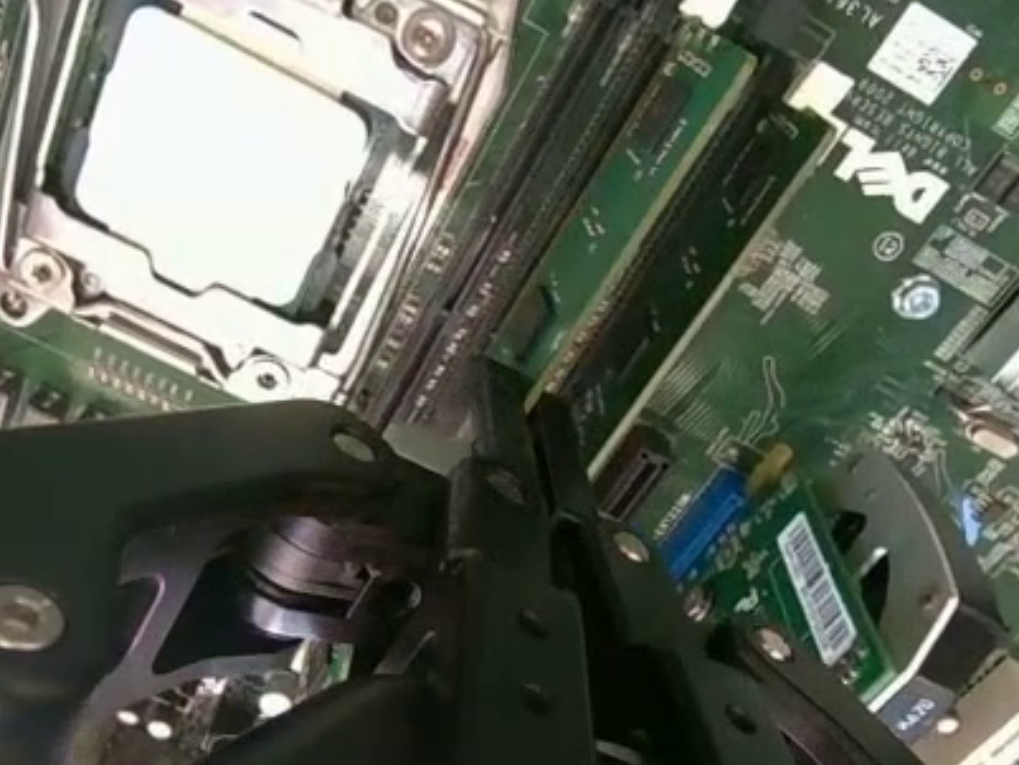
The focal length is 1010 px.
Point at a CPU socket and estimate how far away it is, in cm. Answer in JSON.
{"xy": [224, 127], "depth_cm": 16.8}
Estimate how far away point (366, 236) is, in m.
0.179
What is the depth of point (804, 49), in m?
0.146
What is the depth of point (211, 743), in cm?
24.5
